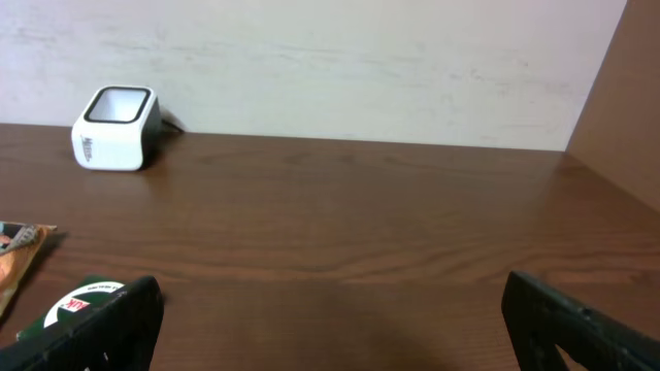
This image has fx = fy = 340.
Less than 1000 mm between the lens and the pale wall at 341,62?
yes
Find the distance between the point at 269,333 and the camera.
267 mm
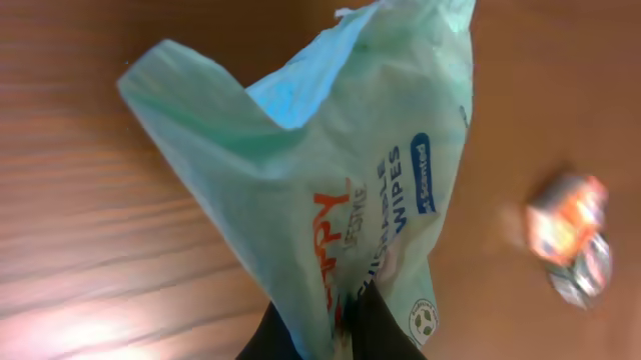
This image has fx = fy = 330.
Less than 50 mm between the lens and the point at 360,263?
no
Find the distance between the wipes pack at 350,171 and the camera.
74 mm
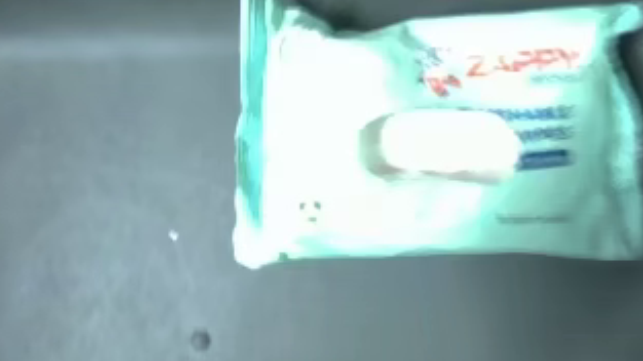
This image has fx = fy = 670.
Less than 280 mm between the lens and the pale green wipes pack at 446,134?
yes
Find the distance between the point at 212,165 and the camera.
230 mm
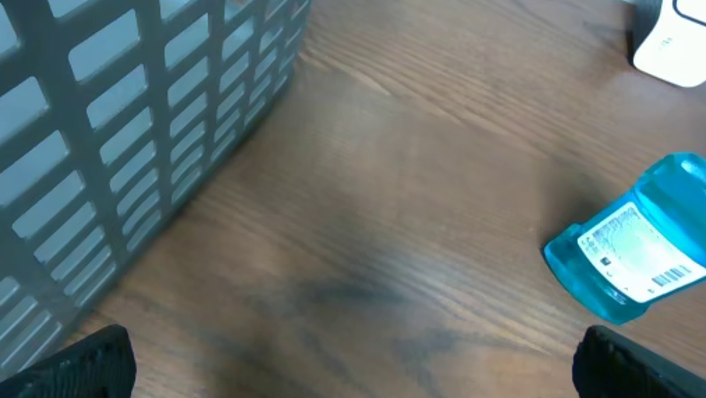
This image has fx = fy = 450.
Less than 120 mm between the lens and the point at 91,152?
no
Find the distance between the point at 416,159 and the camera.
377 mm
